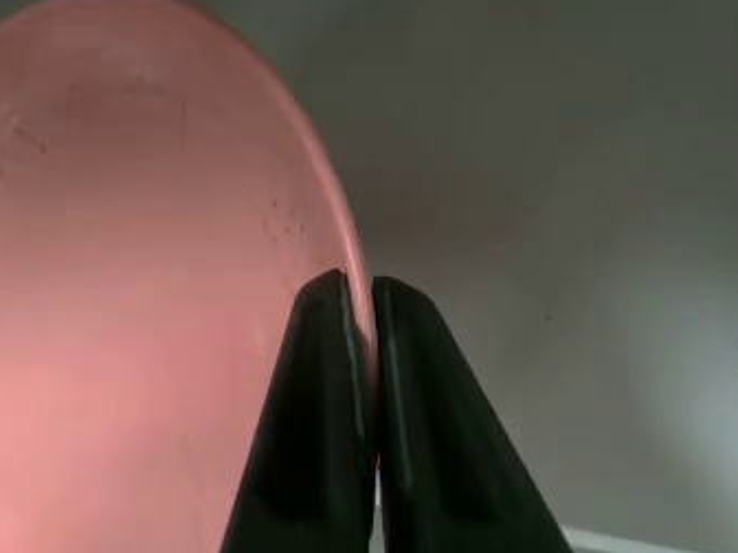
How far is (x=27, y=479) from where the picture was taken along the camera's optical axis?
16.5cm

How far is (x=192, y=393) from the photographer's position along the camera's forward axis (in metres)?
0.147

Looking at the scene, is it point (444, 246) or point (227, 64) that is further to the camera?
point (444, 246)

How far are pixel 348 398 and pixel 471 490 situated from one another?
2.0cm

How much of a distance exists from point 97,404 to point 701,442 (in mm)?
160

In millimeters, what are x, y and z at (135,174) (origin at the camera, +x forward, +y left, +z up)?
(152, 51, 22)

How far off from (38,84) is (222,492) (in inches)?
3.86

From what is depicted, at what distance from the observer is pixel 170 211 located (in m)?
0.149

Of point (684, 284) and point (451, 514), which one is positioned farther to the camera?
point (684, 284)

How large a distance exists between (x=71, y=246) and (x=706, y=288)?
184 mm

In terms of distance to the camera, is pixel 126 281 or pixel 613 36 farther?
pixel 613 36

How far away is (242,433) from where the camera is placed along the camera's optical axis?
13.8 cm

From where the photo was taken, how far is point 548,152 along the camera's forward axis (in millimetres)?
273

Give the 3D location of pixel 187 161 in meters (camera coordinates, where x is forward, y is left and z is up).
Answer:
(0.145, 0.037, 0.023)

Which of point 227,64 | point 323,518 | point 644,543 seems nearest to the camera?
point 323,518

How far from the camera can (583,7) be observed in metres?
0.313

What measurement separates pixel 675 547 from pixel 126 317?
151mm

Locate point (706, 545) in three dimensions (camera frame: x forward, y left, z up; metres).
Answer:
(0.187, -0.086, -0.069)

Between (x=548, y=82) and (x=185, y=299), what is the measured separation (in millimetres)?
197

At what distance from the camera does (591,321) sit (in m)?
0.230

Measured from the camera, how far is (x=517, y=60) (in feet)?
0.994

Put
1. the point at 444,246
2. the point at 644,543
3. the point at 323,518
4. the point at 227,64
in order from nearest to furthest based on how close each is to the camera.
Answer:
the point at 323,518, the point at 227,64, the point at 644,543, the point at 444,246

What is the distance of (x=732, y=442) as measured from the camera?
0.655 ft
